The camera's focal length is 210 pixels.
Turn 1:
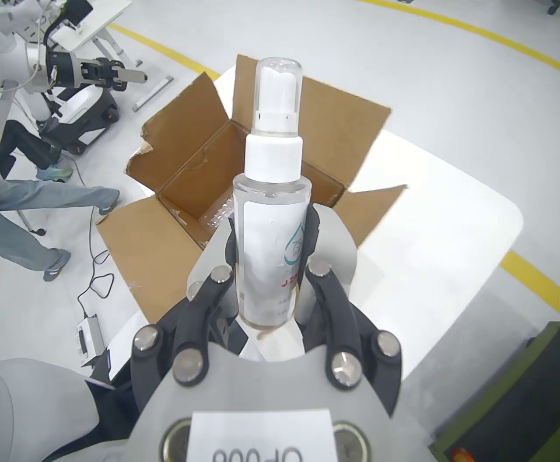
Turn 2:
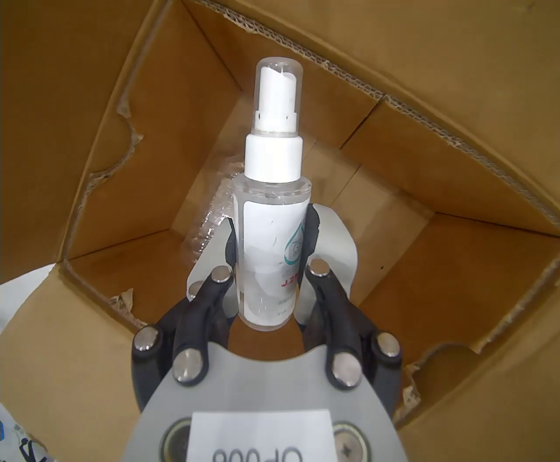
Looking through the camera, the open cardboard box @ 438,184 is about 171 millimetres away.
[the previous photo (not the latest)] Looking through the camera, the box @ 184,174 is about 446 millimetres away.
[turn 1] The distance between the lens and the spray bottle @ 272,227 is 104 millimetres.
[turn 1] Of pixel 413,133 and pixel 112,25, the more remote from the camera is pixel 112,25.
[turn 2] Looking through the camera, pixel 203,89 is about 203 millimetres away.
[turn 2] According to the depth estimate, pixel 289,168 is 101 millimetres from the camera.
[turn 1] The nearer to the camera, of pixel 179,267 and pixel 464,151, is pixel 179,267.
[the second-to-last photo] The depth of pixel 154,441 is 44 millimetres.
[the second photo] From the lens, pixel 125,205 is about 199 millimetres away.
